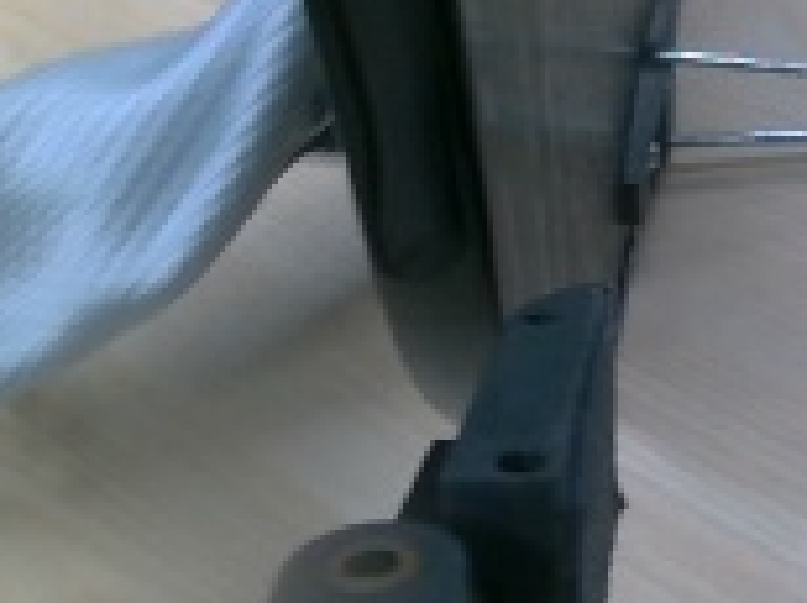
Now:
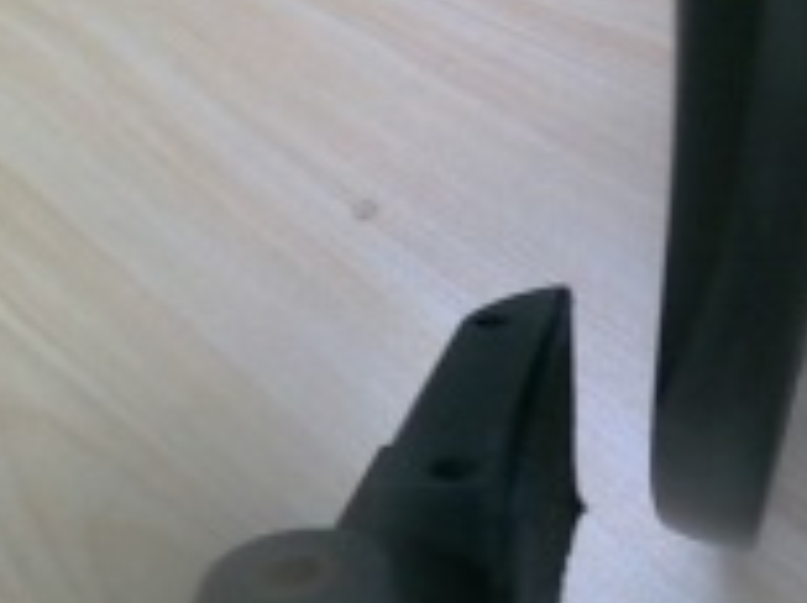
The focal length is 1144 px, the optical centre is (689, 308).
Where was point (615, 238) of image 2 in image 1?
hidden
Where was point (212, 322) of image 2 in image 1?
hidden
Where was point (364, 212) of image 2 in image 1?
hidden
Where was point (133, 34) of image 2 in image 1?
out of view
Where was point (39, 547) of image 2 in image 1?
out of view
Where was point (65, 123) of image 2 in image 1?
out of view
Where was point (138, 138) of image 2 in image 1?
out of view
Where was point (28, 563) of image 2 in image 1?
out of view
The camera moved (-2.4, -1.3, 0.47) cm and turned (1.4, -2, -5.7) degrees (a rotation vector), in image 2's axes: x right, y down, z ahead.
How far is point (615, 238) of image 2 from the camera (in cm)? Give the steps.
Same point in image 1: hidden, so can't triangulate
Estimated depth ≈ 23.2 cm
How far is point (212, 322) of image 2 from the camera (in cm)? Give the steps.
Same point in image 1: hidden, so can't triangulate
Estimated depth ≈ 23.4 cm
